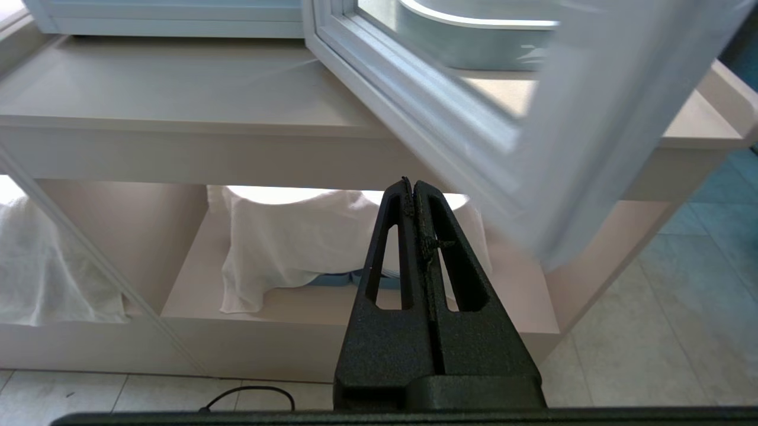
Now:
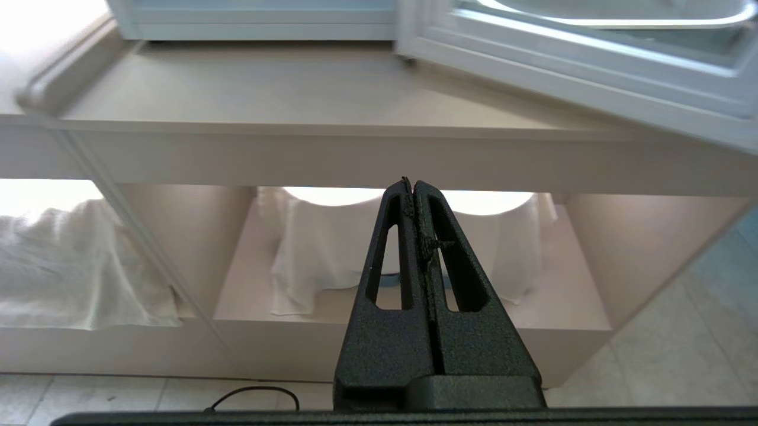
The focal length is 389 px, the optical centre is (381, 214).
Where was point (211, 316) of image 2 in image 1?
[158, 313]
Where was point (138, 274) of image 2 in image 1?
[84, 270]
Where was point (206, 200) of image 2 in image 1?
[153, 198]
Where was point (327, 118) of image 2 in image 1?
[230, 116]
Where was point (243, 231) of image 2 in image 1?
[199, 228]
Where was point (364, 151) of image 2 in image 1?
[271, 150]
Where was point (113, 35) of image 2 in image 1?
[31, 29]
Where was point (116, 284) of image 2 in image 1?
[61, 280]
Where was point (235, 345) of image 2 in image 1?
[188, 343]
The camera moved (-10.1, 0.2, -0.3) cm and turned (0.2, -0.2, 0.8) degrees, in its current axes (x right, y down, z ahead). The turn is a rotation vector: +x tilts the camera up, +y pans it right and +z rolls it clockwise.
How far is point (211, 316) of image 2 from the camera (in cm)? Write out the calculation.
Match in image 1: (158, 313)
Lens distortion: small
Corrected for the turn = (158, 313) rotated by (-0.2, 0.2, -0.8) degrees = (161, 317)
Disparity in x = 161 − 211 = -50 px
Pixels from centre = 161 − 381 = -220 px
Depth = (focal length × move right − pixels from centre × move ahead) / disparity = (389 × (-10.1) − (-220) × (-0.3)) / (-50) = (-3928.9 − 66) / (-50) = -3994.9 / (-50) = 79.9 cm
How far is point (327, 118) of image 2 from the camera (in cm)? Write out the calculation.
Match in image 1: (230, 116)
Lens distortion: small
Corrected for the turn = (230, 116) rotated by (-0.2, 0.2, -0.8) degrees = (230, 120)
Disparity in x = 230 − 327 = -97 px
Pixels from centre = 230 − 381 = -151 px
Depth = (focal length × move right − pixels from centre × move ahead) / disparity = (389 × (-10.1) − (-151) × (-0.3)) / (-97) = (-3928.9 − 45.3) / (-97) = -3974.2 / (-97) = 41.0 cm
